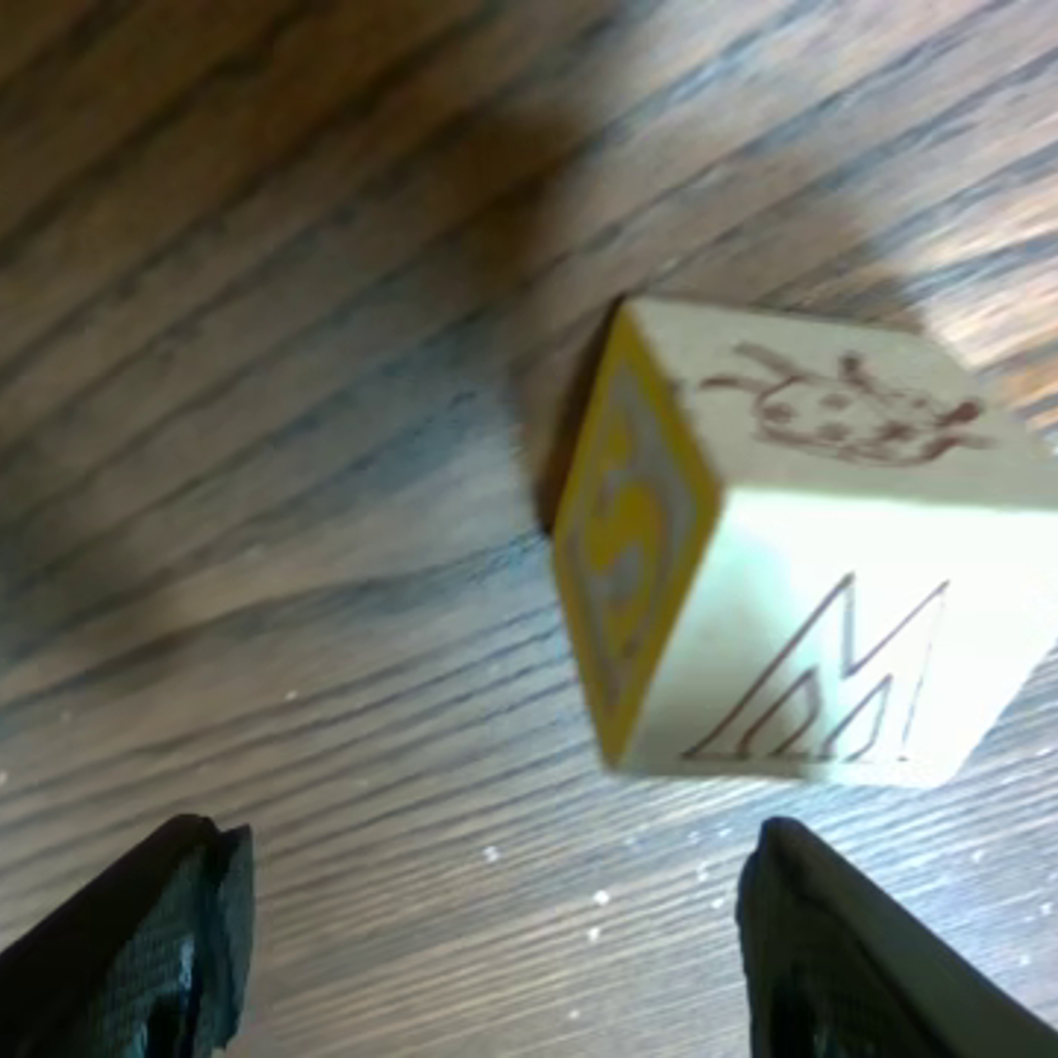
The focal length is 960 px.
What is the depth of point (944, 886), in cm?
15.5
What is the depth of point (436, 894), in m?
0.14
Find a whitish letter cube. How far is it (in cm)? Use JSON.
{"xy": [836, 548], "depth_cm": 6.4}
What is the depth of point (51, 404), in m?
0.08
